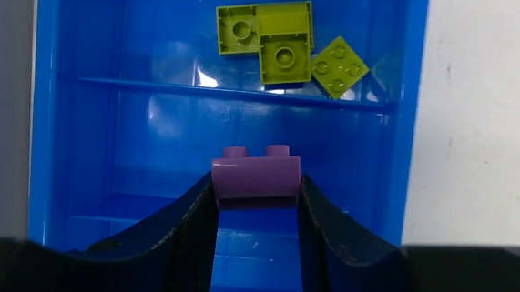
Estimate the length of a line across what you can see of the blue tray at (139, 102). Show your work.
Real span: about 20.0 cm
Edges: (36, 80), (417, 86)
Span in pixels = sqrt((417 - 36)^2 + (86 - 80)^2) = 381 px
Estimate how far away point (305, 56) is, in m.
0.232
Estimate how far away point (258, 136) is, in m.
0.266
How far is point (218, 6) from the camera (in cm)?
23.9
